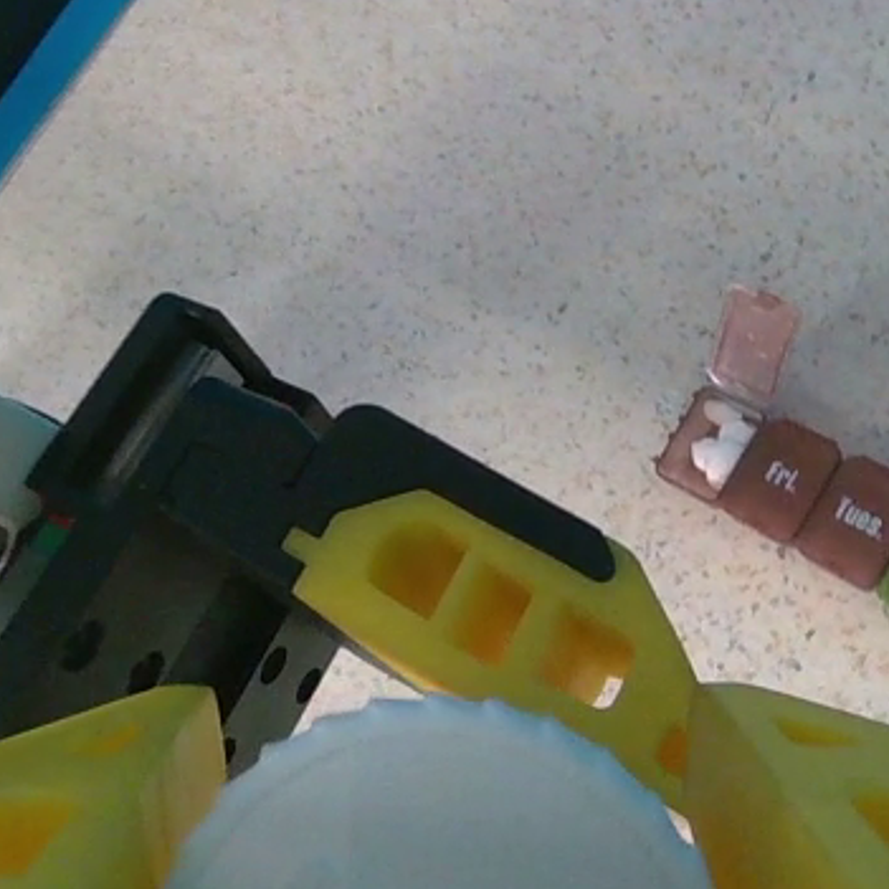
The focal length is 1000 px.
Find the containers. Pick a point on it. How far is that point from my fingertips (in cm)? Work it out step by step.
Where the fingertips would meet: pixel (451, 735), depth ≈ 9.3 cm
Containers: pixel (839, 497), depth ≈ 32.9 cm
Ahead = object depth - fingertip depth = 32.9 - 9.3 = 23.6 cm
Right of the fingertips ≈ 13.3 cm
Down from the fingertips ≈ 0.9 cm
Straight-line distance = √(ahead² + right² + down²) = √(23.6² + 13.3² + 0.9²) = 27.1 cm
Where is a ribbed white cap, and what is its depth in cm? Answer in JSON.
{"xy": [447, 839], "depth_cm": 6.5}
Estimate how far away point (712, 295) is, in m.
0.399
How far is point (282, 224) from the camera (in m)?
0.517
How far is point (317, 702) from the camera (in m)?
0.409
